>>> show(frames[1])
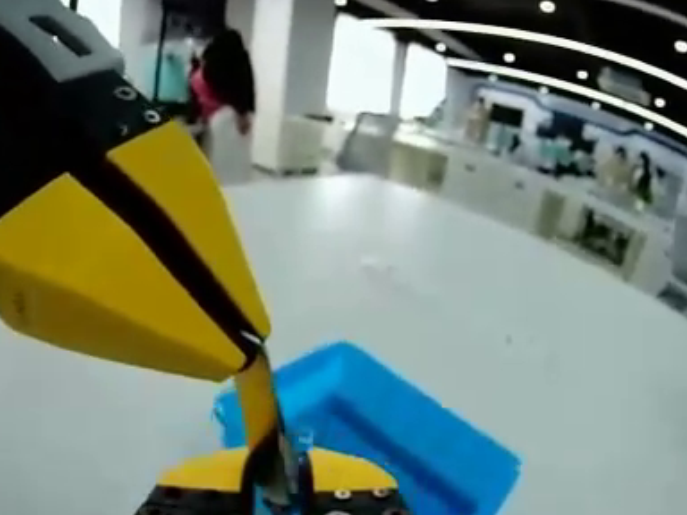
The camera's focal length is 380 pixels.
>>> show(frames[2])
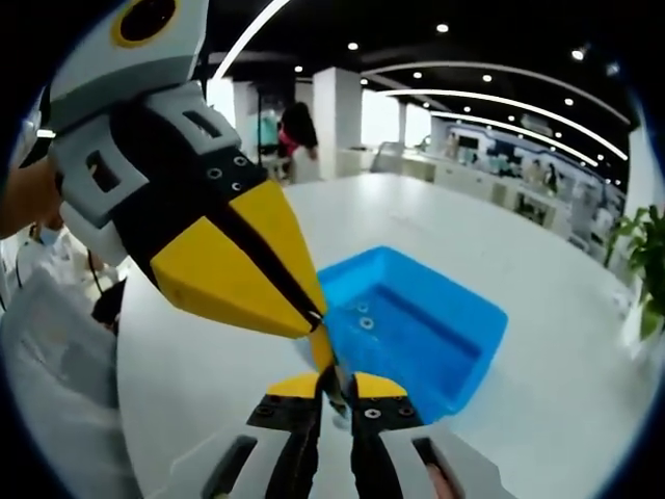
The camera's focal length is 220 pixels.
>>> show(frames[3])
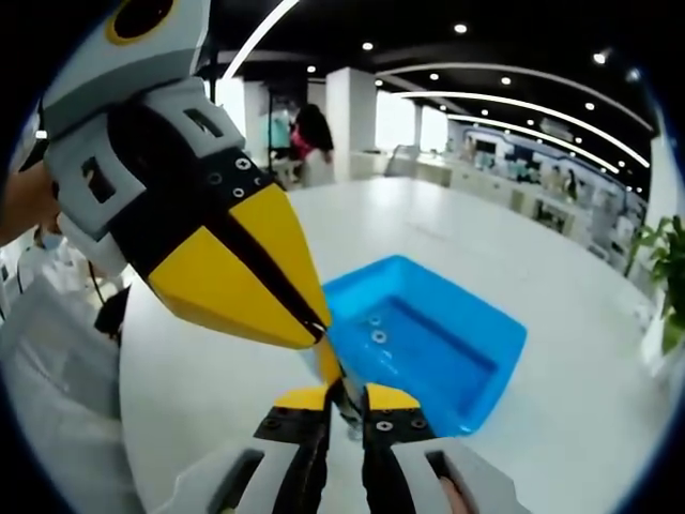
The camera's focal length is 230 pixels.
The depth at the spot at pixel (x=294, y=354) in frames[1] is 36 centimeters.
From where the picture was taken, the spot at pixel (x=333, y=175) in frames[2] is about 375 centimeters away.
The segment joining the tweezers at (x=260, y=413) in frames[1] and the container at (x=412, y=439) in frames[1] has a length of 21 centimeters.
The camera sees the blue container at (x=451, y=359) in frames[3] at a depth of 20 centimeters.
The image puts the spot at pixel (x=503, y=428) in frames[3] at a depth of 13 centimeters.
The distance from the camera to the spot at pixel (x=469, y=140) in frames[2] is 356 centimeters.
